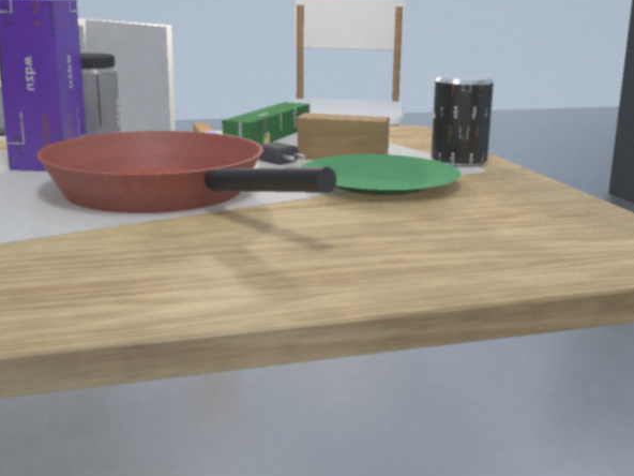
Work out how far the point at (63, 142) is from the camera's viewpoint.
91.7 centimeters
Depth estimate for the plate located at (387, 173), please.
96.9 centimeters
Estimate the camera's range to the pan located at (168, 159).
98.2 centimeters
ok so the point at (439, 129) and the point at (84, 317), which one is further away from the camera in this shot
the point at (439, 129)
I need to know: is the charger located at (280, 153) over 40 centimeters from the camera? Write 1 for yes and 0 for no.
1
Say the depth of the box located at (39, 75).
93.4 centimeters
